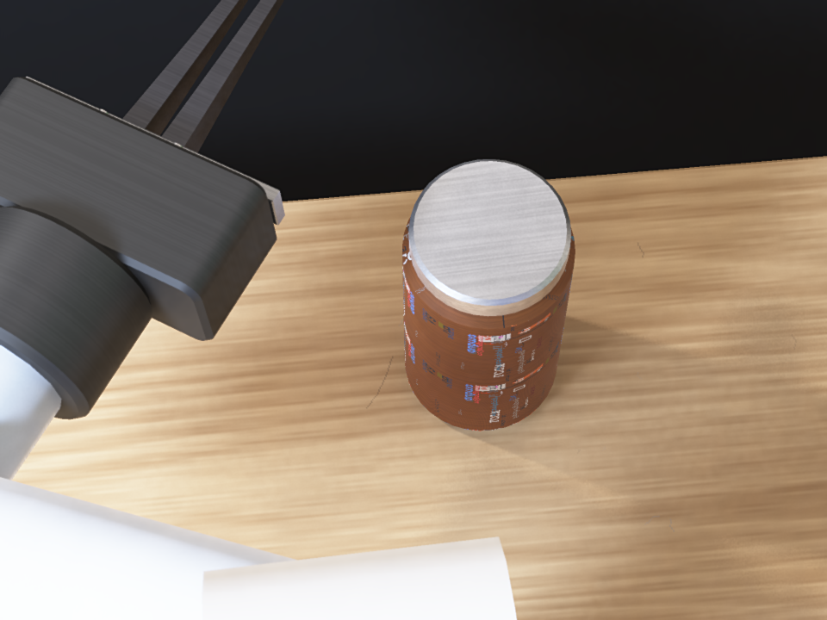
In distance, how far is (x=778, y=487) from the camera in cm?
96.8

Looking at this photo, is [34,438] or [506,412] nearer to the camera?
[34,438]

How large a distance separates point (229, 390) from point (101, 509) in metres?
0.375

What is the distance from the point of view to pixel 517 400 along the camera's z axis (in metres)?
0.946

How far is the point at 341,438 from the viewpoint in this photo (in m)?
0.979

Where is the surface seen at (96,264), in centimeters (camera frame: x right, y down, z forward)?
(-11.6, -1.7, 74.1)

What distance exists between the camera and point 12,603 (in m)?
0.600

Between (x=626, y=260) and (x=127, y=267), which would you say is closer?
(x=127, y=267)

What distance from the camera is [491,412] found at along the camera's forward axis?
951mm

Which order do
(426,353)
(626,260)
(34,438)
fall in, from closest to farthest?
(34,438) < (426,353) < (626,260)

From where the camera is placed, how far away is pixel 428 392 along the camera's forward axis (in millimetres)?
955

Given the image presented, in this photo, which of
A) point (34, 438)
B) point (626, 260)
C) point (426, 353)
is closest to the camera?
point (34, 438)

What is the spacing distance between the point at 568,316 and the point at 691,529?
12.3 cm

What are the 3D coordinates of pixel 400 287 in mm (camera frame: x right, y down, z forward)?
(-7, -11, 1010)

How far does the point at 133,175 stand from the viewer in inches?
30.09

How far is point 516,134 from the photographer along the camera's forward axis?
4.294 ft

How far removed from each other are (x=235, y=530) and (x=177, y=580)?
42.0 centimetres

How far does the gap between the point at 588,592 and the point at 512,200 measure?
0.204m

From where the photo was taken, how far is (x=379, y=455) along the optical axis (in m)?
0.975

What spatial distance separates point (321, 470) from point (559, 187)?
0.632 feet

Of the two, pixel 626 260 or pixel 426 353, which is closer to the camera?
pixel 426 353

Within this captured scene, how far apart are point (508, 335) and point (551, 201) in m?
0.060

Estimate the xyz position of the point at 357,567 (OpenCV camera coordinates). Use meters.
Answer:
(-0.014, 0.063, 0.496)
